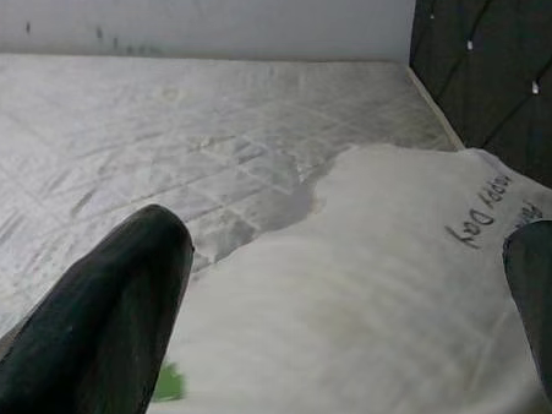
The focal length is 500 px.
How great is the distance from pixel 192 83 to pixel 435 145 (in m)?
0.583

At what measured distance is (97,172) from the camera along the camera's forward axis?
0.837 metres

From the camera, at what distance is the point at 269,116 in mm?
1029

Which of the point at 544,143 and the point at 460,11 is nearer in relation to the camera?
the point at 544,143

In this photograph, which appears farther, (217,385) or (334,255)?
(334,255)

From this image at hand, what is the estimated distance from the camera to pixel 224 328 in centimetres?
35.0

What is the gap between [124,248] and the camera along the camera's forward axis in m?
0.082

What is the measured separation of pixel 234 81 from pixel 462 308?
957mm

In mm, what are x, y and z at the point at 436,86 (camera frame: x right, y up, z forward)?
(351, 264, 1078)

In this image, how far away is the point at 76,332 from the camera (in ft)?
0.210

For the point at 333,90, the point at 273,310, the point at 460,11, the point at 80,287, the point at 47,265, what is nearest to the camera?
the point at 80,287

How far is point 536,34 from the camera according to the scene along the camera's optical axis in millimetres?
662

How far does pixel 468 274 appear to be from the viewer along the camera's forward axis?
1.228 ft

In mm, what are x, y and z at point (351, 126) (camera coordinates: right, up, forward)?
(151, 158, 988)

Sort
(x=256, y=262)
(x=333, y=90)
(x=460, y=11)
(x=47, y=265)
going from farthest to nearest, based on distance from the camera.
1. (x=333, y=90)
2. (x=460, y=11)
3. (x=47, y=265)
4. (x=256, y=262)

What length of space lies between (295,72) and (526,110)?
2.195 ft

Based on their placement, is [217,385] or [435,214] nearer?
[217,385]

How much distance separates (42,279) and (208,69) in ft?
2.590

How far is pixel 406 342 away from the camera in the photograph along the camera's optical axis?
323 millimetres

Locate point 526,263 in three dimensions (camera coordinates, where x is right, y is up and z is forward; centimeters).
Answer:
(4.9, -1.1, 9.5)

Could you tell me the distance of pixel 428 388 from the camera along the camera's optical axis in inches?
11.78

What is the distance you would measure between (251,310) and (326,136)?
639mm

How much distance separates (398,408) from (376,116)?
2.657ft
